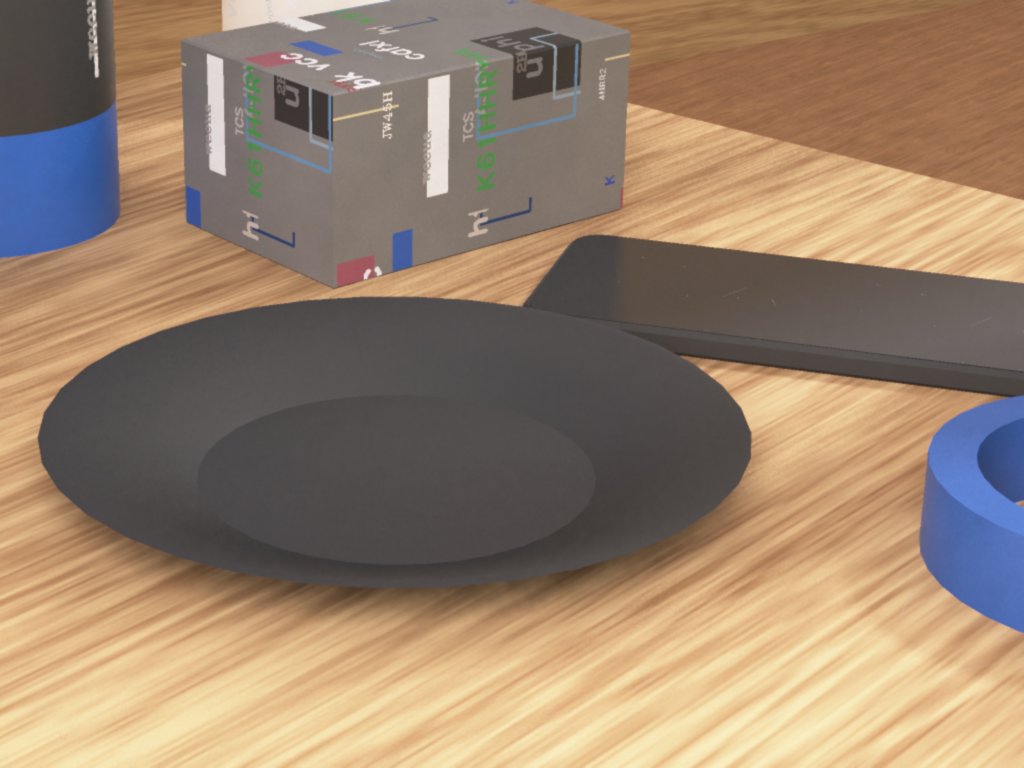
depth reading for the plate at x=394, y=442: 63.6 cm
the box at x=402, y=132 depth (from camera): 74.9 cm
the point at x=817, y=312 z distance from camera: 72.0 cm
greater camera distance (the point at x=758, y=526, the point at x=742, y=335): The point at x=742, y=335
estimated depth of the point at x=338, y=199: 74.0 cm
